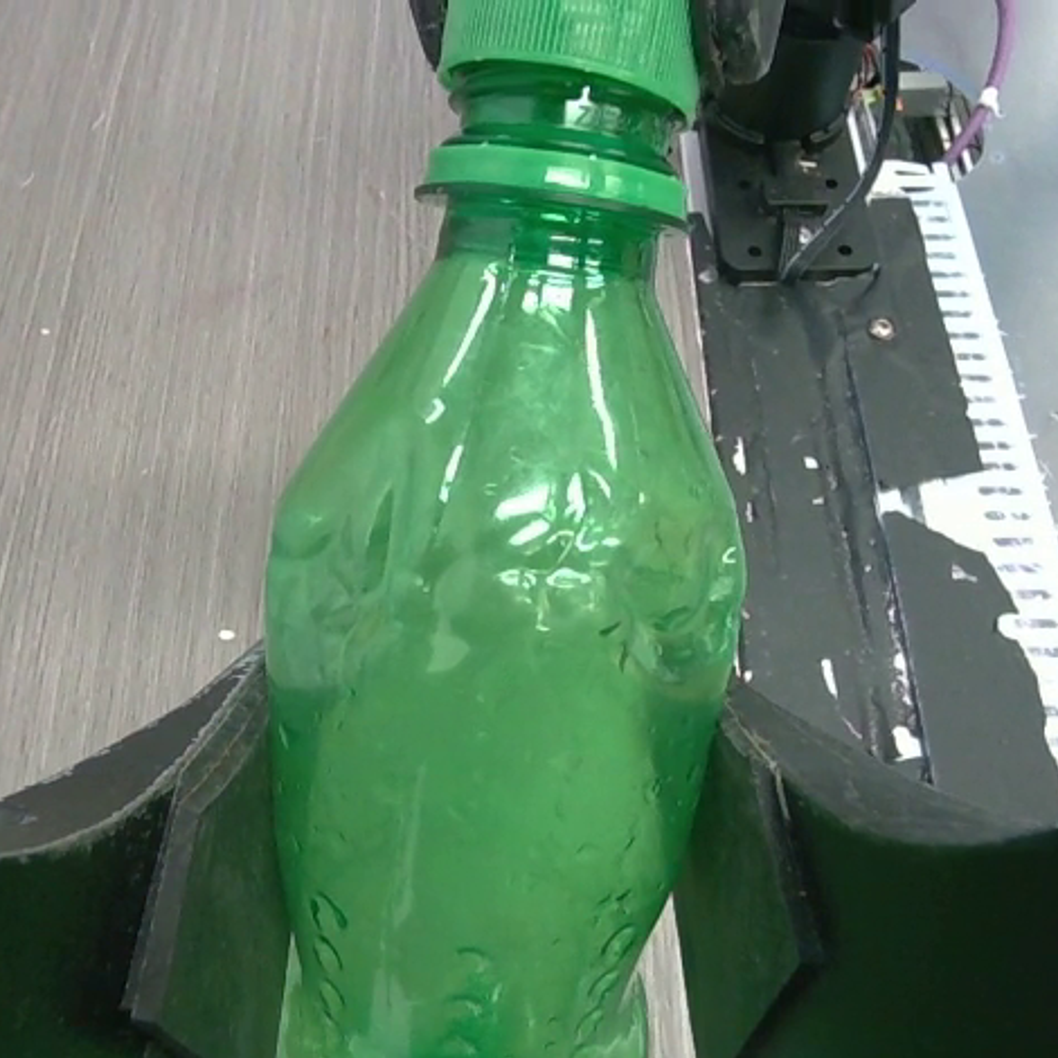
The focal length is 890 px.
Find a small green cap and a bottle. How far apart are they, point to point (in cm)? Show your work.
Small green cap: pixel (633, 43), depth ~ 8.8 cm
Bottle: pixel (505, 572), depth ~ 9.0 cm
Gap in the image plane ~ 5.5 cm
Depth gap = 9.0 - 8.8 = 0.2 cm
Straight-line distance = sqrt(gap in the image plane**2 + depth gap**2) = sqrt(5.5**2 + 0.2**2) = 5.5 cm
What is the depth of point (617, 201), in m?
0.090
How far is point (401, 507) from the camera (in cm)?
9.4
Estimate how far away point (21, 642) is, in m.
0.330
